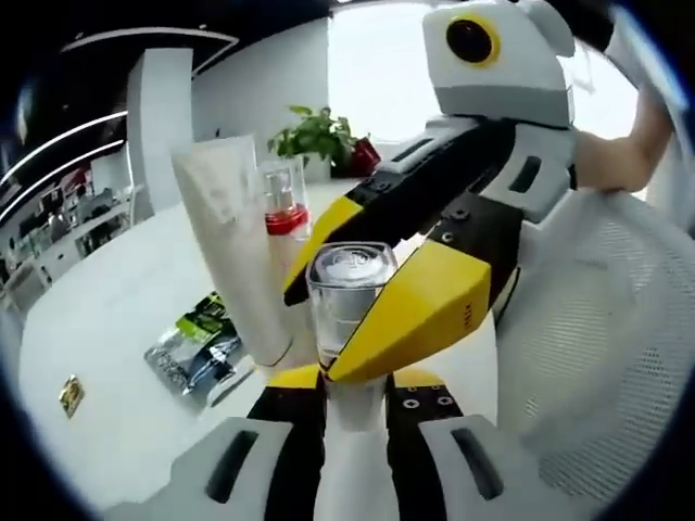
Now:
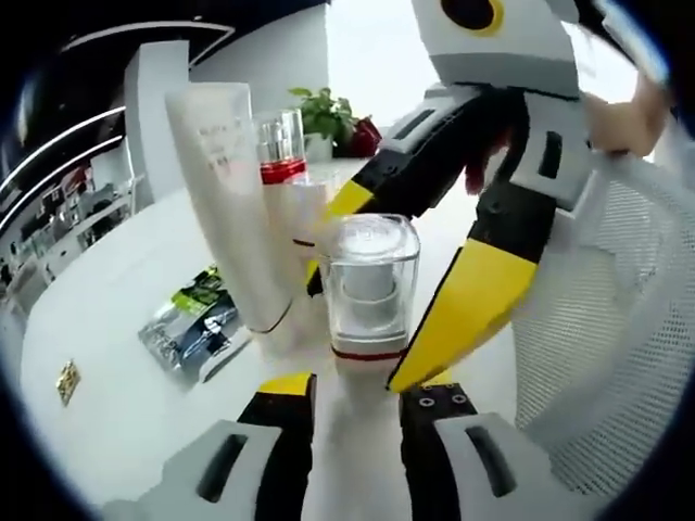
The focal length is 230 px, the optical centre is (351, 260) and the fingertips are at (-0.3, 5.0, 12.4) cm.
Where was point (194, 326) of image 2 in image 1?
[200, 353]
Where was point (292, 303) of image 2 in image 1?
[293, 342]
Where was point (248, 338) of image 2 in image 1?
[252, 367]
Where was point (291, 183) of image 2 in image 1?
[294, 234]
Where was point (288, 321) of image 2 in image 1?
[289, 357]
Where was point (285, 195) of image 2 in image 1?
[288, 243]
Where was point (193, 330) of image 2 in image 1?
[199, 358]
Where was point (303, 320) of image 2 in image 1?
[302, 354]
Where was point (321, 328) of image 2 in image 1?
[314, 353]
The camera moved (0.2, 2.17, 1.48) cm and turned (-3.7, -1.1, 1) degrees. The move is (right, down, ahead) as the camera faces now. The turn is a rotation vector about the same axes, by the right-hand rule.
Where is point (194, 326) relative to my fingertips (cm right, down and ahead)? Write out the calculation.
Same point in image 1: (200, 353)
Lens distortion: too large to triangulate
Estimated depth ≈ 17.8 cm
Right of the camera ≈ -15.2 cm
Down from the camera ≈ 6.3 cm
From the fingertips = (right, down, depth) − fingertips = (-15.2, 6.3, 17.8) − (-0.3, 5.0, 12.4) = (-14.9, 1.3, 5.4) cm
Between the fingers? no
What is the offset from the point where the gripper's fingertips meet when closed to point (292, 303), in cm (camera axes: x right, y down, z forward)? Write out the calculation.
Same point in image 1: (293, 342)
Lens distortion: too large to triangulate
Estimated depth ≈ 16.5 cm
Right of the camera ≈ -4.4 cm
Down from the camera ≈ 3.2 cm
From the fingertips = (right, down, depth) − fingertips = (-4.4, 3.2, 16.5) − (-0.3, 5.0, 12.4) = (-4.1, -1.8, 4.1) cm
Between the fingers? no
